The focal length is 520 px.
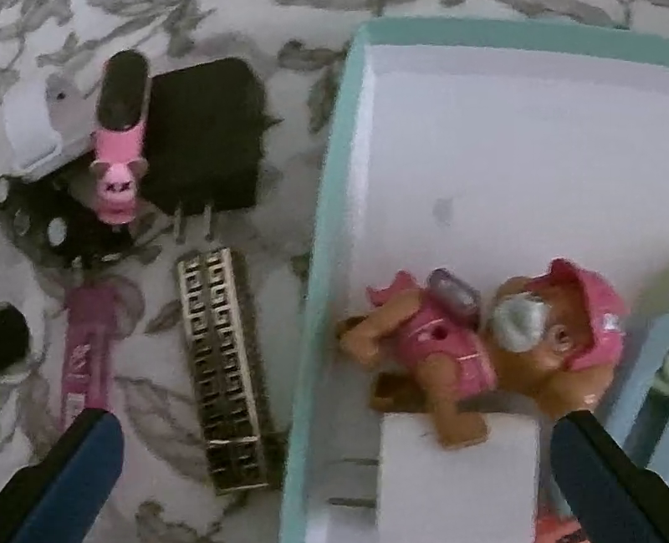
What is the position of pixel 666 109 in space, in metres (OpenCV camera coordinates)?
(0.133, -0.064, 0.167)

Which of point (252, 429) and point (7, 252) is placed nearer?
point (252, 429)

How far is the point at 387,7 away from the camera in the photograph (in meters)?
0.203

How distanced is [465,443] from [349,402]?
4.6cm

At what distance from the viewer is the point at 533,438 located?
0.122 m

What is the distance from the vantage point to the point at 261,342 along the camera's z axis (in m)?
0.174

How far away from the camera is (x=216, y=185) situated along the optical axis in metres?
0.170

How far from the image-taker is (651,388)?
128mm

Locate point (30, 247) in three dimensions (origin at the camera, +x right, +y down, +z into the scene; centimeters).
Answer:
(-11.9, -0.9, 17.7)

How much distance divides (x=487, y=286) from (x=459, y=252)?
1.5 centimetres

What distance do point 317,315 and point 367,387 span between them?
0.103ft

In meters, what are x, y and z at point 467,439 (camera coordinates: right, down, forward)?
(0.033, 0.042, 0.119)

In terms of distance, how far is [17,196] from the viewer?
0.176 metres

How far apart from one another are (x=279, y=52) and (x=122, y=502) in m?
0.193

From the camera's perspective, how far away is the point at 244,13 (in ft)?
0.711

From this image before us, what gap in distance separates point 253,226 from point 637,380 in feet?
0.456

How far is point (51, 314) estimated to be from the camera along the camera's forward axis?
0.192m

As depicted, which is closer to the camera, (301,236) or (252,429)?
(252,429)

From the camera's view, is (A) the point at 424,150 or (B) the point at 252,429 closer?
(B) the point at 252,429

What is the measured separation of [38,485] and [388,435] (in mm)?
86

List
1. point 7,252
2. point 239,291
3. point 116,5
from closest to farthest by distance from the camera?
1. point 239,291
2. point 7,252
3. point 116,5

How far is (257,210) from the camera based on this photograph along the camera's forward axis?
0.617 ft

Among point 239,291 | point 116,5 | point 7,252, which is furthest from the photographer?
point 116,5
